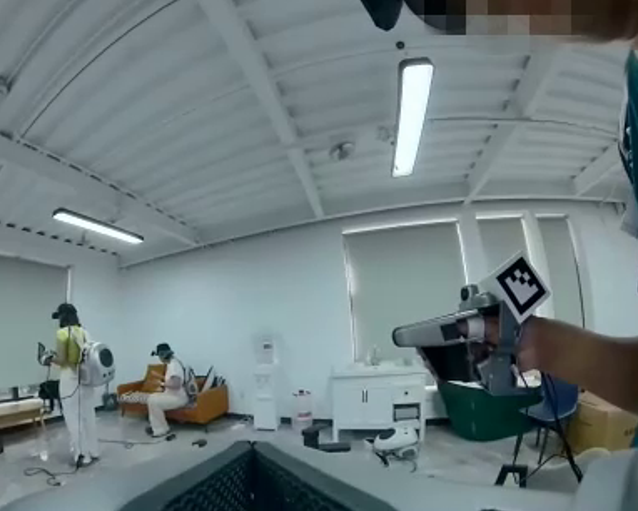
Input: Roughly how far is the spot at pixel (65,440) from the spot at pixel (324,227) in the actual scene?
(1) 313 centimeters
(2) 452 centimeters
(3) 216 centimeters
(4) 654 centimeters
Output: (2) 452 centimeters
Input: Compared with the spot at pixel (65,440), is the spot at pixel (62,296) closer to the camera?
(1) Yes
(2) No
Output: (2) No
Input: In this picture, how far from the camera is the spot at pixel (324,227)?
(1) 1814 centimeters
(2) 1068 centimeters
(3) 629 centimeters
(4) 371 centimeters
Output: (4) 371 centimeters
